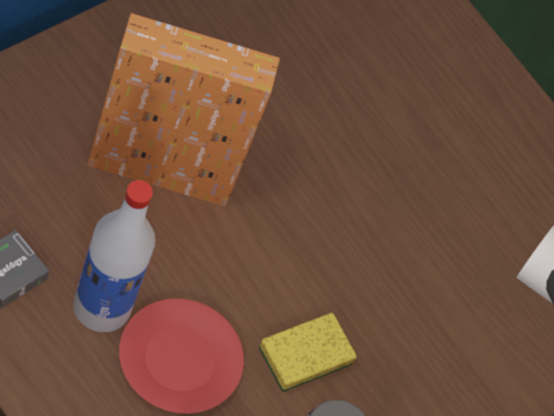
How long is the sponge near column 307, row 352 from one end to the other? Use m. Answer: About 0.11 meters.
Width across the sponge near column 307, row 352, please. Use m. Answer: About 0.07 meters.
how far away is the box near column 182, row 109 from the sponge near column 307, row 352
Use m. Answer: About 0.36 meters.
